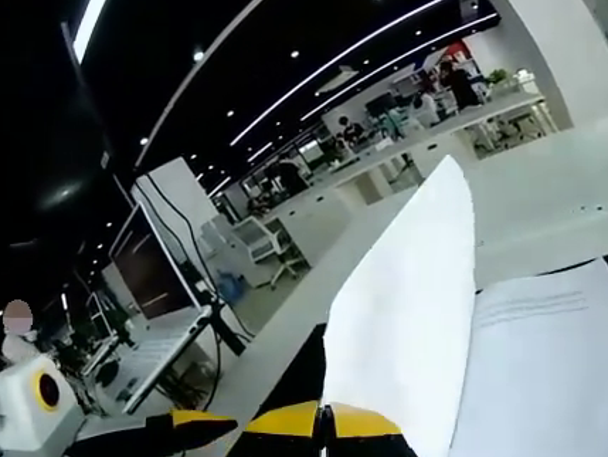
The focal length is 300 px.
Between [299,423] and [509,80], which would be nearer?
[299,423]

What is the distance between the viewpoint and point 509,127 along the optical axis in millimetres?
3216

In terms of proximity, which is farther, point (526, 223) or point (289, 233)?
point (289, 233)

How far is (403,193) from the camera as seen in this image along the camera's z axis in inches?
41.47

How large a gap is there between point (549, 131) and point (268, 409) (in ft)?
11.551

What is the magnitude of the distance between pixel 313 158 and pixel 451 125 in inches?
144.08

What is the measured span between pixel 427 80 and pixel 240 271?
4263 mm

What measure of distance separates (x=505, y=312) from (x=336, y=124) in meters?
5.911

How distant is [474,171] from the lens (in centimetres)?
80.6

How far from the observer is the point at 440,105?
13.326 ft

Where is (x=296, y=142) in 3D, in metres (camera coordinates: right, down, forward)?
(-0.146, -1.693, 5.722)

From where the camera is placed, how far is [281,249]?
3.229m

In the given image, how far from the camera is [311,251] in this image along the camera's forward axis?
3030mm

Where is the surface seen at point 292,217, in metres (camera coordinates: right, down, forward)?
(-0.113, -0.108, 3.014)

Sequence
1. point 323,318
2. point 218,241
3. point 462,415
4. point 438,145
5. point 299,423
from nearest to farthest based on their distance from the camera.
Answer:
point 299,423 → point 462,415 → point 323,318 → point 438,145 → point 218,241

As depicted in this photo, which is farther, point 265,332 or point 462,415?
point 265,332

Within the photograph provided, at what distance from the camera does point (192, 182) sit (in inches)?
187.25

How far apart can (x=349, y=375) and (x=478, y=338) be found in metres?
0.213

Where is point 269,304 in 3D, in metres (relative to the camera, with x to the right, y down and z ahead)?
(-0.357, 0.780, 3.018)

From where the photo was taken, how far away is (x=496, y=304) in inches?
11.00

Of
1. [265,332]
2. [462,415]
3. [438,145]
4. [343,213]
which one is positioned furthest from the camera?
[343,213]

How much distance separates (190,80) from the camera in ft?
9.698

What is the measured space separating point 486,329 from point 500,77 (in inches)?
207.67
